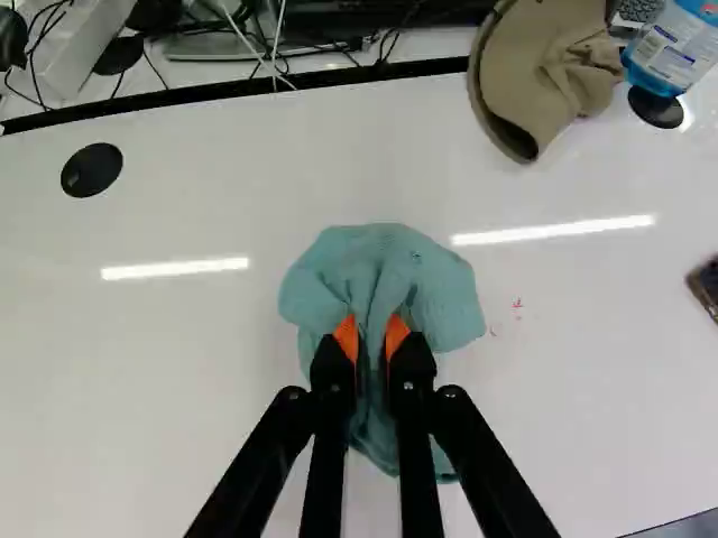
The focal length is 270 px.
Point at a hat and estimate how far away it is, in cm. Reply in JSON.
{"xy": [550, 62], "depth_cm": 36.6}
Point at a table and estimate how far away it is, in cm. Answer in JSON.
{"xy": [147, 392], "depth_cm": 28.0}
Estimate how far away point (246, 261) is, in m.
0.321
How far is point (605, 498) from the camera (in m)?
0.253
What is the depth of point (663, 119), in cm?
38.1
